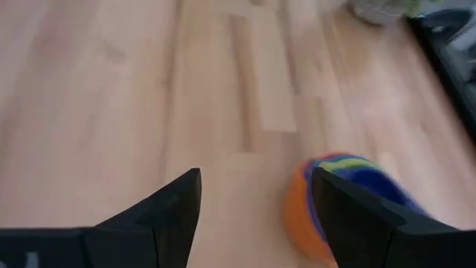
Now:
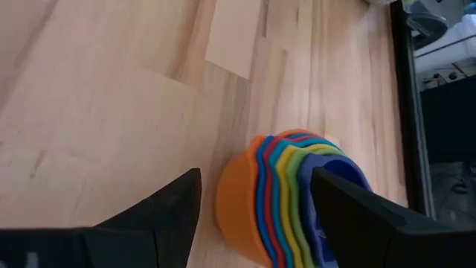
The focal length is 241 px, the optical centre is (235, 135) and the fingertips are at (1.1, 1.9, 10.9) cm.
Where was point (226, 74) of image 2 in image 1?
[280, 134]
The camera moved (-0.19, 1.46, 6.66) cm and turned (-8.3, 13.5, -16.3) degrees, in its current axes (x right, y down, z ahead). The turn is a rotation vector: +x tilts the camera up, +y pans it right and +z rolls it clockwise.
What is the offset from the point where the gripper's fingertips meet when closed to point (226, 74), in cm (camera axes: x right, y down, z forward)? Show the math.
Match in image 1: (280, 134)
Lens distortion: small
Without the rotation = (280, 134) rotated by (8.3, -13.5, 16.3) degrees = (227, 104)
Shift in y = 104 - 74 = 30 px
Pixels from centre = 104 - 135 = -31 px
Depth = (focal length * move down - pixels from centre * move ahead) / shift = (241 * 1.46 - (-31) * 6.66) / 30 = (351.86 - (-206.46)) / 30 = 558.32 / 30 = 18.6 cm
Right of the camera = (x - centre x) * depth / focal length = (226 - 235) * 18.6 / 241 = -0.7 cm
Down from the camera = (y - centre y) * depth / focal length = (74 - 135) * 18.6 / 241 = -4.7 cm
From the fingertips = (right, down, depth) - fingertips = (-0.7, -4.7, 18.6) - (1.1, 1.9, 10.9) = (-1.8, -6.6, 7.7) cm
Between the fingers? no
